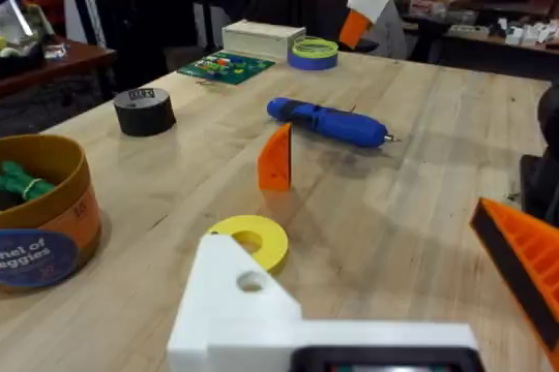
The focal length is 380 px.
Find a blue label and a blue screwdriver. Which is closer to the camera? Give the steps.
Blue label: pixel (23, 257), depth: about 31.7 cm
Blue screwdriver: pixel (349, 127), depth: about 55.6 cm
Depths: 31.7 < 55.6
Closer: blue label
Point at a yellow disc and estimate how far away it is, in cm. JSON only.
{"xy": [259, 234], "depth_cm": 39.3}
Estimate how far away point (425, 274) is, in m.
0.374
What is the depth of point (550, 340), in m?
0.140
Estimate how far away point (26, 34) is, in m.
1.283
